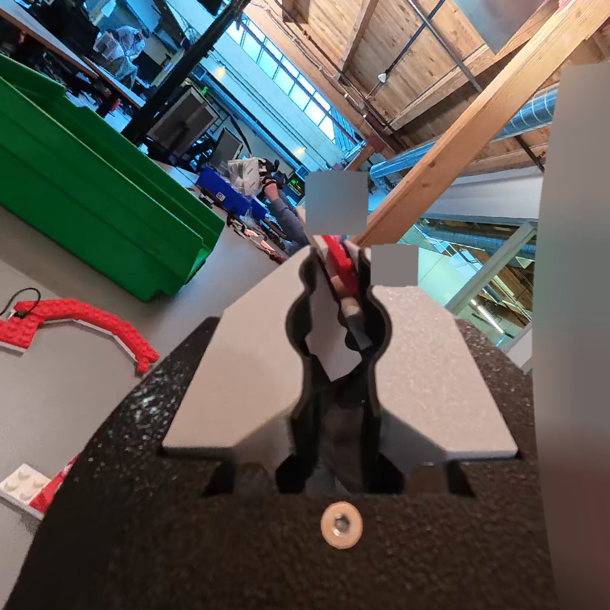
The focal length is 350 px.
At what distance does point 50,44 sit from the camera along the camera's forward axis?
2.137 meters

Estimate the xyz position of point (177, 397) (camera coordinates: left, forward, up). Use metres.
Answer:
(0.026, 0.077, -0.019)

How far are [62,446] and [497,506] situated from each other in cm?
24.0

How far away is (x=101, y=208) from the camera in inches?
14.41

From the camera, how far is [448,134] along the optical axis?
5.793 ft

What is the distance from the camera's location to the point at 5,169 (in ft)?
1.150

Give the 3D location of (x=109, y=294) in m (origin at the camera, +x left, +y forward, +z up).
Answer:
(0.196, 0.378, 0.014)

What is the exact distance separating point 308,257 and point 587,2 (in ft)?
8.239

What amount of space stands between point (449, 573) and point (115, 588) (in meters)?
0.043

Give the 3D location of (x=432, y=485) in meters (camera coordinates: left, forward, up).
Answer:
(-0.022, 0.058, -0.030)

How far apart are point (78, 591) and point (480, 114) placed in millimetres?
2159

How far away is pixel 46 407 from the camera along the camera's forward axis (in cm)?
23.2

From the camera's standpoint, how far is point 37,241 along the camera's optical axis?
1.185ft

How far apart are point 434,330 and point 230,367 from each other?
52 mm

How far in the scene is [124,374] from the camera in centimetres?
30.1

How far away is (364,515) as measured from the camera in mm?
52

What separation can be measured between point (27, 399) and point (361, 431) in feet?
0.735

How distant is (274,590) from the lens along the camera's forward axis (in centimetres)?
4.6
